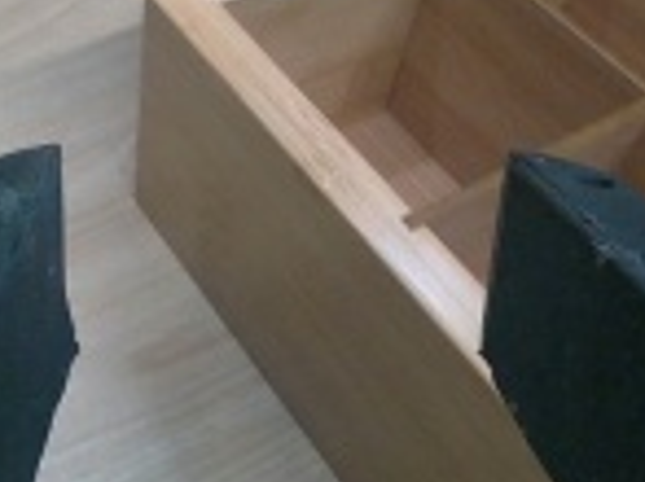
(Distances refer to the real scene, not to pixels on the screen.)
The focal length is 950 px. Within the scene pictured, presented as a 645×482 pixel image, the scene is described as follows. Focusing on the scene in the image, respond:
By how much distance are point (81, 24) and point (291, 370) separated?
0.145 m

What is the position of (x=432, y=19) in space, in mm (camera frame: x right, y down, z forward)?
(28, -58, 252)

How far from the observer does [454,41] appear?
0.250m

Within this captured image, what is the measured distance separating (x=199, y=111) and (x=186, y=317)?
6.0 cm

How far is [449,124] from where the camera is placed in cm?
26.7

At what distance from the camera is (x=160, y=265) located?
0.817 ft

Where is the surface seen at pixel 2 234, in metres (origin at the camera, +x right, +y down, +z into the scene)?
(-0.029, -0.001, 0.084)

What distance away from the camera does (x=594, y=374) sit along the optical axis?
9.0cm

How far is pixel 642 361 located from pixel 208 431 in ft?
0.508

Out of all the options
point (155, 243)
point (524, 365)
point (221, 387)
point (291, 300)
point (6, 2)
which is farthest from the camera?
point (6, 2)

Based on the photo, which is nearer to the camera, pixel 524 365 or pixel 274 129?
pixel 524 365

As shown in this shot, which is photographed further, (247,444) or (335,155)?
(247,444)

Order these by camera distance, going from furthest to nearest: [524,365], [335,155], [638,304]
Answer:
[335,155] > [524,365] > [638,304]

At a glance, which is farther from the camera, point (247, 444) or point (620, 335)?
point (247, 444)

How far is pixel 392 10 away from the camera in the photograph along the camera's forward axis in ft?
0.808

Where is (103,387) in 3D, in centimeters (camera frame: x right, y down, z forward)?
(-5.3, 3.5, 22.5)

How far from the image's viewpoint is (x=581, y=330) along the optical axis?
0.302ft

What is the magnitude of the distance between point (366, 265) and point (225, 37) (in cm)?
5.9

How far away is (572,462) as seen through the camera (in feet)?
0.310

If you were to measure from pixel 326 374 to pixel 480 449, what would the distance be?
0.045m

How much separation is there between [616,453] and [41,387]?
0.053 meters

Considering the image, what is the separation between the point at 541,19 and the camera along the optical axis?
0.225m

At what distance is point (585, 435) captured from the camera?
0.092 metres
